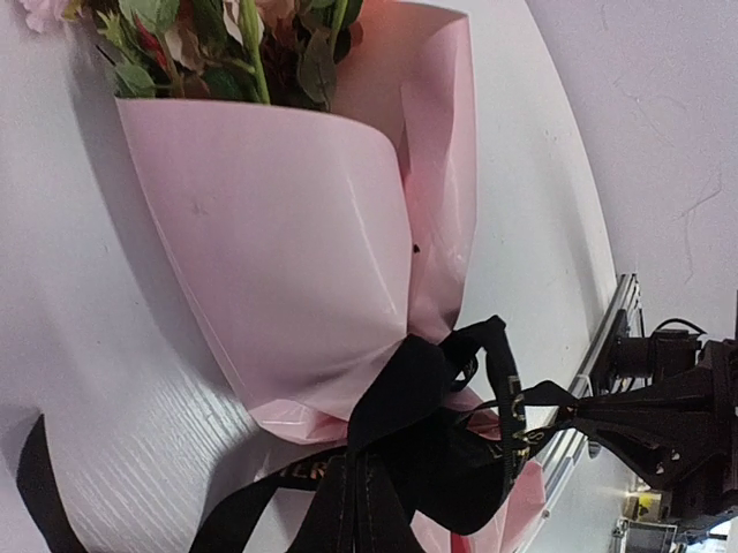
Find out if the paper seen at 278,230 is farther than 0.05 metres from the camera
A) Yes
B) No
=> A
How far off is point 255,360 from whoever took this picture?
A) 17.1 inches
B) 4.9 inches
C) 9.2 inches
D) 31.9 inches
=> B
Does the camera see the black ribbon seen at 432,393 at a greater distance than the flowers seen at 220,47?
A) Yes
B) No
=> B
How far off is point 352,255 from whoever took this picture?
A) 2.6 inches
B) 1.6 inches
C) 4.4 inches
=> C
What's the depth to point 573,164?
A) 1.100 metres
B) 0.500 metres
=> B
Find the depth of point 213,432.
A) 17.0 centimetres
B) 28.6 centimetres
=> A
